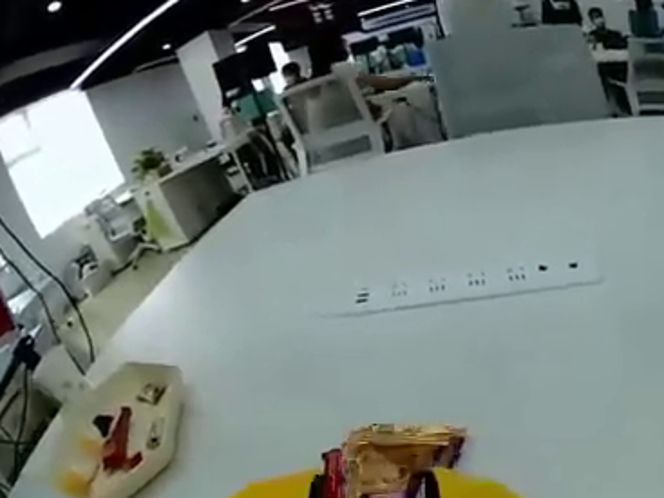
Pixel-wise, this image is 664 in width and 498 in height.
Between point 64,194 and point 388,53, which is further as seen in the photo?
point 388,53

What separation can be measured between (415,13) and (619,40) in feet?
11.51

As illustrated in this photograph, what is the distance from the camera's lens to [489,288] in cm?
35.3

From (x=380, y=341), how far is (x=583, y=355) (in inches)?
7.24

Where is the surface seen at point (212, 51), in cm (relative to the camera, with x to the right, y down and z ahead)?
(-197.8, -319.9, 538.1)

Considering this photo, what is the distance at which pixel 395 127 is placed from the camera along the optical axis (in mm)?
2220

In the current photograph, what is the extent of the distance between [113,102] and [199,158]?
267.9cm

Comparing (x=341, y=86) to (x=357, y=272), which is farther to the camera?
(x=341, y=86)

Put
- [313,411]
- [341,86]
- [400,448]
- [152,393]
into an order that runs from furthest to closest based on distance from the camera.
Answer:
[341,86] → [152,393] → [313,411] → [400,448]

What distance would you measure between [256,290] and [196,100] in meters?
6.32

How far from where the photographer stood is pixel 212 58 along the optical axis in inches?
213.85

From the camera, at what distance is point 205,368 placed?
41.6cm

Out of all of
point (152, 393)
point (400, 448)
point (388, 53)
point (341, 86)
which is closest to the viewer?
point (400, 448)

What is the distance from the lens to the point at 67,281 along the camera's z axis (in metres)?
3.94

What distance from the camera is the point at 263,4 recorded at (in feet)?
17.14

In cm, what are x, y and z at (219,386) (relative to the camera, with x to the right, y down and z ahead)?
(-12.2, 14.3, 37.6)

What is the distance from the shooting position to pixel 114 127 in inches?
190.36

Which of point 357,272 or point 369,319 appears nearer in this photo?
point 369,319

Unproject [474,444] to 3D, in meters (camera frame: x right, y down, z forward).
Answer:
(0.094, 0.130, 0.218)

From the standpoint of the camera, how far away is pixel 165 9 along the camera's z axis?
345.3 centimetres

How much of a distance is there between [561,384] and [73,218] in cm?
537.1

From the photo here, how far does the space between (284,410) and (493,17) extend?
83.29 inches

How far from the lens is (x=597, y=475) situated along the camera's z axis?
157 millimetres
